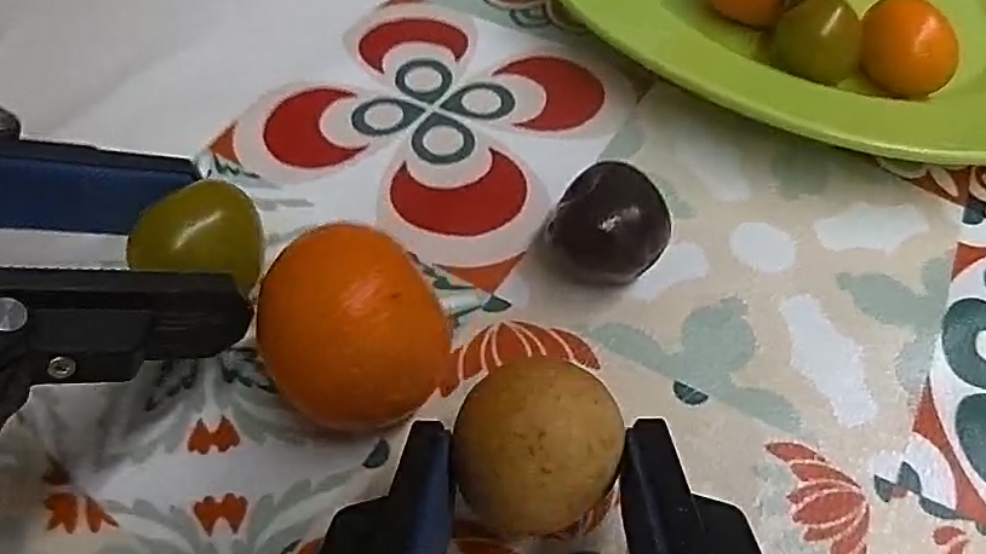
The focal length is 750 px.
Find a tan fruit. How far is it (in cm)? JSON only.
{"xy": [539, 461], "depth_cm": 10.4}
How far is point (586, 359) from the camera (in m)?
0.158
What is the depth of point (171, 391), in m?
0.151
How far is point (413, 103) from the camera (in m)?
0.212
